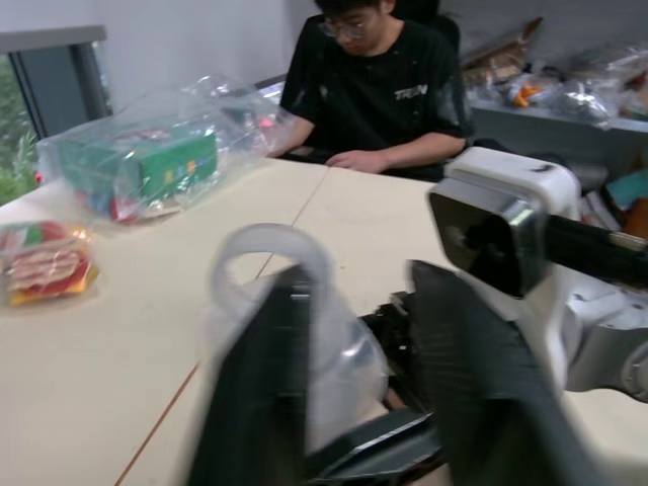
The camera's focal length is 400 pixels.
Relative to the camera, the person at (380, 85) sits at a depth of 104.2 centimetres.
How much farther the spot at (29, 172) is than the spot at (158, 93) from the camera: 22.9 centimetres.
Along the camera's viewing axis, the spot at (456, 225) is 15.2 centimetres out.
The distance between the camera and the spot at (230, 124) comes out to 62.0 centimetres.
